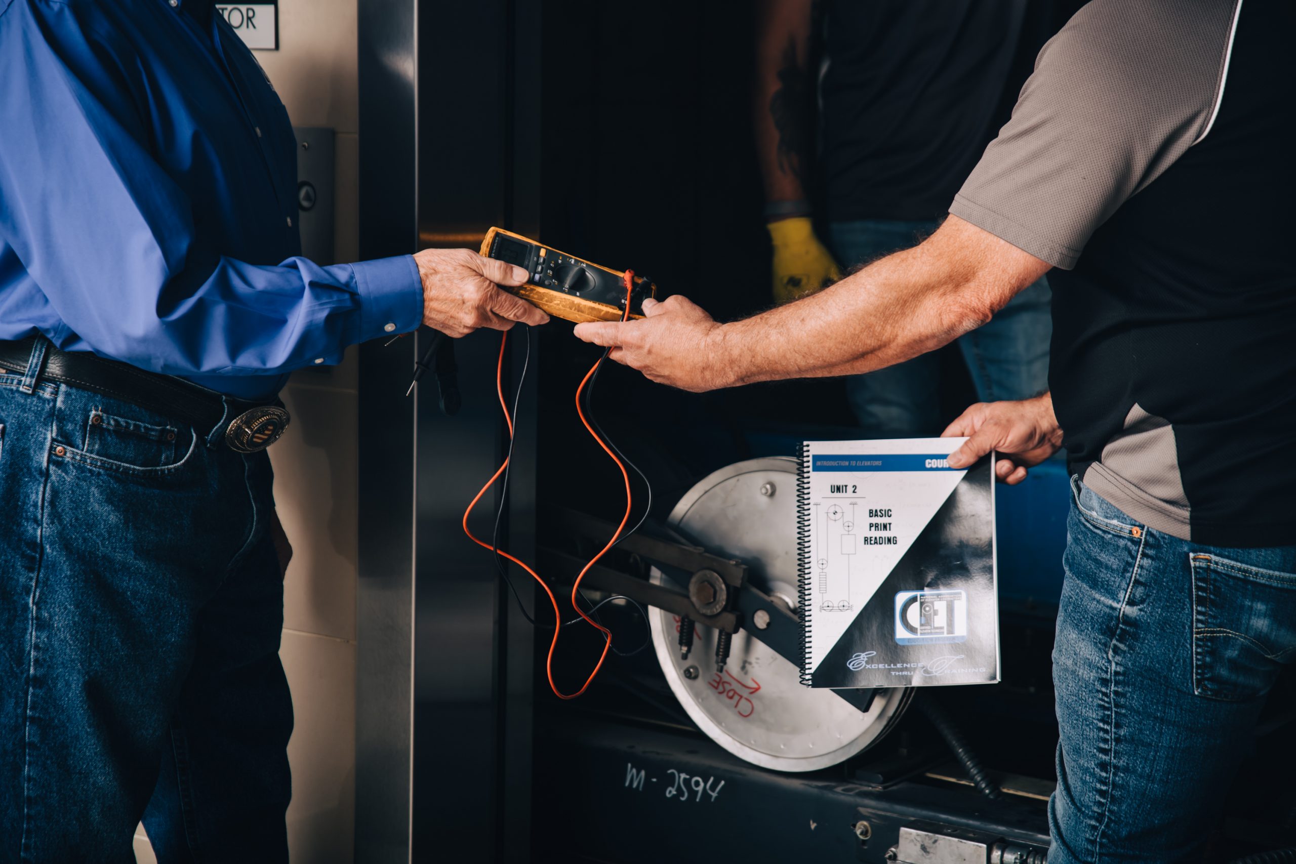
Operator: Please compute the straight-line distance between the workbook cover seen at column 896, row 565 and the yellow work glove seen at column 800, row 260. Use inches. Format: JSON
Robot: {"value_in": 35.4}
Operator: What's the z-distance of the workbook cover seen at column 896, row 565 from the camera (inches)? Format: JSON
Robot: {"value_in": 67.1}
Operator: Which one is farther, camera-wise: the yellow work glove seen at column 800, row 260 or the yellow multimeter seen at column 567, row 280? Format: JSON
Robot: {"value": "yellow work glove"}
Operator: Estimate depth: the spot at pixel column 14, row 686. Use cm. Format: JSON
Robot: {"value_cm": 145.6}
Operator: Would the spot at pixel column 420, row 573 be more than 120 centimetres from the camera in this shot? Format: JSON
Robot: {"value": true}
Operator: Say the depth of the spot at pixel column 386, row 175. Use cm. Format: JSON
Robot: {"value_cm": 173.6}
